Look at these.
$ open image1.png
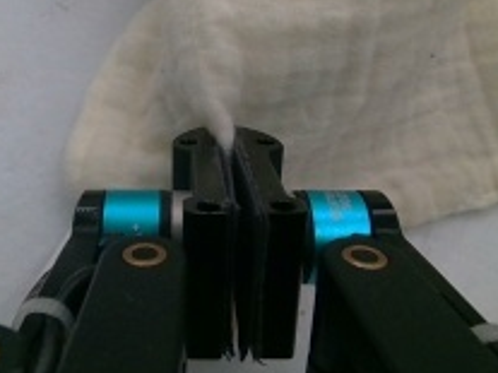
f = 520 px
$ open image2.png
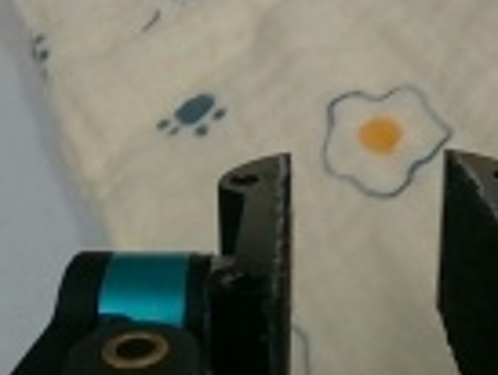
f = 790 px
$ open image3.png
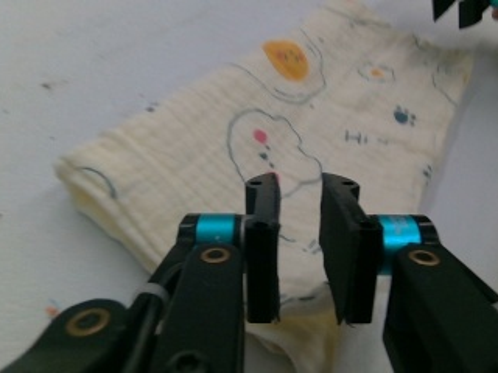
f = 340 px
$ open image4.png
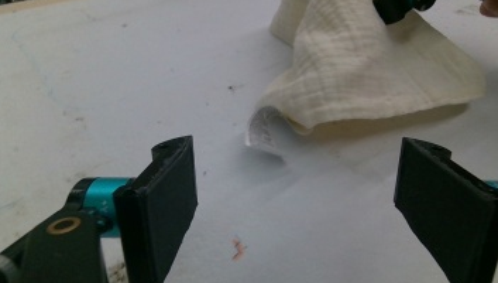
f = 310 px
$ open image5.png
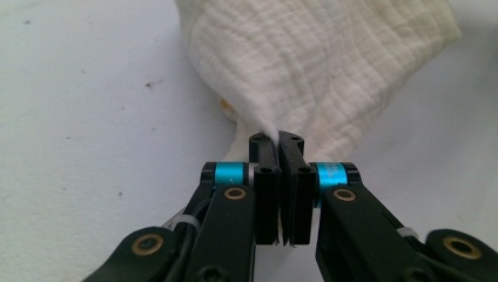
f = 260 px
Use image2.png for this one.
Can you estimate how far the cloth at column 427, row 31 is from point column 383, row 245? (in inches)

~2.4 inches

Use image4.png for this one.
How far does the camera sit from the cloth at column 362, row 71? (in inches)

Depth: 7.9 inches.

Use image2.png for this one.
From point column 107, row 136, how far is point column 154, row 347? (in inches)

5.4 inches

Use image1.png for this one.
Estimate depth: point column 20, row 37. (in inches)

Estimated at 5.7 inches.

